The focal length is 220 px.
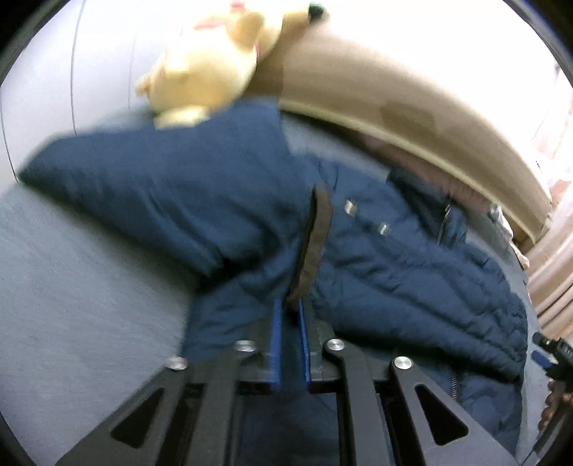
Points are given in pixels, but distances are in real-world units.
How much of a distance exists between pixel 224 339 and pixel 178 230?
0.071 metres

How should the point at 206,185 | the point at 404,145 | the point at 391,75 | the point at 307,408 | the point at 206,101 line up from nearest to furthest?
the point at 307,408 → the point at 206,185 → the point at 206,101 → the point at 391,75 → the point at 404,145

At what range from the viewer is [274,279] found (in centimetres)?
14.2

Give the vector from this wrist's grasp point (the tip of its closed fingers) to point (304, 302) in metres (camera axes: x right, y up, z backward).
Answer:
(0.009, 0.004, 0.016)

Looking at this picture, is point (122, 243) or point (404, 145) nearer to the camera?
point (122, 243)

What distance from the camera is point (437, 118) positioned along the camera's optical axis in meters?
0.351

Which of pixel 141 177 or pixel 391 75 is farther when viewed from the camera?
pixel 391 75

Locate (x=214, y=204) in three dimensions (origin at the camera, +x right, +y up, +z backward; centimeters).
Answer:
(-4.7, 2.6, -13.3)

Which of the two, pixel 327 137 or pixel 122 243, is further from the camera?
pixel 327 137

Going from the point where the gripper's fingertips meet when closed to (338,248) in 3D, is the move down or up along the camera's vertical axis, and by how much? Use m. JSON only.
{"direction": "up", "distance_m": 0.032}

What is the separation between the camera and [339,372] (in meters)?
0.067

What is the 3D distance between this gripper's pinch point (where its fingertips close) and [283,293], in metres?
0.012

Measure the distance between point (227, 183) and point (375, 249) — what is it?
14.1 centimetres

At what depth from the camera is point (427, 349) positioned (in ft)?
0.469

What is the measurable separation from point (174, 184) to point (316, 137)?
0.356 meters

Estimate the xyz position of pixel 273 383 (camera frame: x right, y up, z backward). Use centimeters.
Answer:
(-0.5, -4.7, -6.4)

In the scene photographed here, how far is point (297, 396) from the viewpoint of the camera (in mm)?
103

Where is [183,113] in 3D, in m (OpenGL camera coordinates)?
(-0.152, 0.192, -0.251)

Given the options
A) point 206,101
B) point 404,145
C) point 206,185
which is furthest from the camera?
point 404,145

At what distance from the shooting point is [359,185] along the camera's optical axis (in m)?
0.261

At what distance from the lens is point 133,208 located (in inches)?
4.60

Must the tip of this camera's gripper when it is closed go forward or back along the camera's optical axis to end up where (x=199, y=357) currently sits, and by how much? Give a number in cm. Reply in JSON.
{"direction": "back", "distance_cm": 2.5}

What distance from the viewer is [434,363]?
0.141 meters

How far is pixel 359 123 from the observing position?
432 millimetres

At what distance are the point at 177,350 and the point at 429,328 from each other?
0.191 metres

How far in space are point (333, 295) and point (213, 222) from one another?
0.096 metres

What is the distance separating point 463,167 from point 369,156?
0.258 meters
